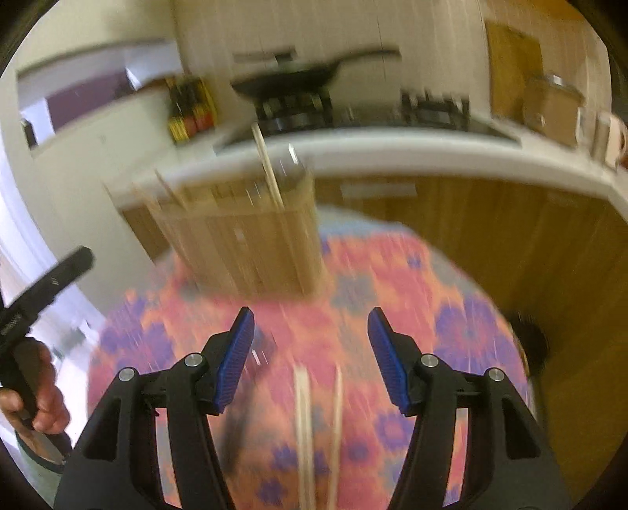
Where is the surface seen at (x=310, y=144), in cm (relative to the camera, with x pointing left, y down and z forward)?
(0.4, -20.2, 40.7)

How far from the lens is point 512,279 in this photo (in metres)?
0.56

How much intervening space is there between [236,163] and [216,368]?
0.42 metres

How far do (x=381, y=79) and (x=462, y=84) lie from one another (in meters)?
0.35

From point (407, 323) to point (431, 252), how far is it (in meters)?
0.12

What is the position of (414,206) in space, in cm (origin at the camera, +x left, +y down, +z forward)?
(-20.6, -9.8, 44.9)

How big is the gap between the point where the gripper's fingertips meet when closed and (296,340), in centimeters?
14.5

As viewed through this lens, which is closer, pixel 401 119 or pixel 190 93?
pixel 401 119

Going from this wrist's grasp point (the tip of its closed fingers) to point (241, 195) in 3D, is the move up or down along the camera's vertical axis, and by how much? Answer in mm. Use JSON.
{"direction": "up", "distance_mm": 110}

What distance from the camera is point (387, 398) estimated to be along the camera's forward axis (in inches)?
7.77

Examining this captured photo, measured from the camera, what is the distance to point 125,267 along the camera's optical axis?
56.8 cm

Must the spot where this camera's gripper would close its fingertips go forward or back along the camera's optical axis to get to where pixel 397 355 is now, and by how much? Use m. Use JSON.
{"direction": "back", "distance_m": 0.049}

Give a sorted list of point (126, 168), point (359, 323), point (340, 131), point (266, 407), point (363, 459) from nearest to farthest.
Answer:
1. point (363, 459)
2. point (266, 407)
3. point (359, 323)
4. point (340, 131)
5. point (126, 168)

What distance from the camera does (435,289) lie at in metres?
0.28

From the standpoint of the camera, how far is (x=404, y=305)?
270 millimetres

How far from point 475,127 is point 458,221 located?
0.888ft

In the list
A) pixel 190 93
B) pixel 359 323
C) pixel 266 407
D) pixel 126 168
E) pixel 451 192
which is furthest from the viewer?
pixel 190 93

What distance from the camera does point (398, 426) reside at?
174 mm

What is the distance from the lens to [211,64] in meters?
0.71

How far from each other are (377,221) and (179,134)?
0.75 metres

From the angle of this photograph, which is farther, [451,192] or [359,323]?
[451,192]

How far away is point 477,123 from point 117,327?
940mm

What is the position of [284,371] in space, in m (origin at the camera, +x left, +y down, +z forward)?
(0.030, 0.124, 0.235)

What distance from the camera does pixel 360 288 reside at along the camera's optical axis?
300 millimetres

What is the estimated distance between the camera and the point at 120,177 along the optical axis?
0.52 m

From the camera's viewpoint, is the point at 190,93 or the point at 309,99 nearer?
the point at 309,99

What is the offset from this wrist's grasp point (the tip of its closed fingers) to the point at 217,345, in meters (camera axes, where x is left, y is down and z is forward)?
(0.039, 0.000, -0.042)
